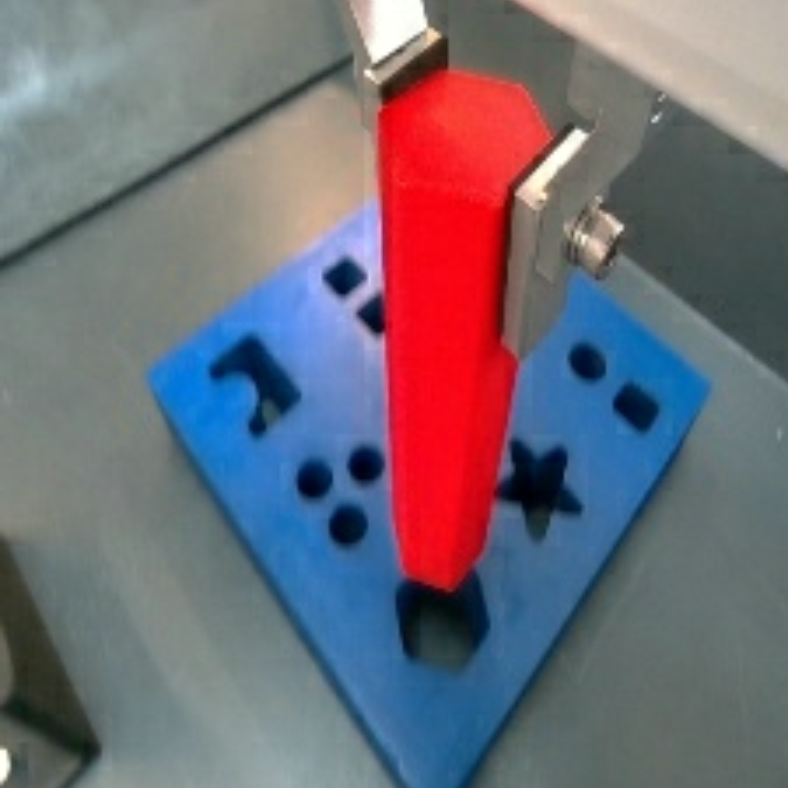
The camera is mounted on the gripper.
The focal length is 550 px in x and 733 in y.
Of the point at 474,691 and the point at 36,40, the point at 36,40 is higher.
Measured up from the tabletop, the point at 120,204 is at 0 mm.
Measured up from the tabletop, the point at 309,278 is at 50 mm.
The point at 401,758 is 50 mm above the tabletop.
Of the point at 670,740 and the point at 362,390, the point at 362,390 is higher.
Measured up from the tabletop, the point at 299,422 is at 50 mm.
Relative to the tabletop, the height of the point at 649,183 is 51 mm.
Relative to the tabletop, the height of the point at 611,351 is 49 mm.
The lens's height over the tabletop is 292 mm.
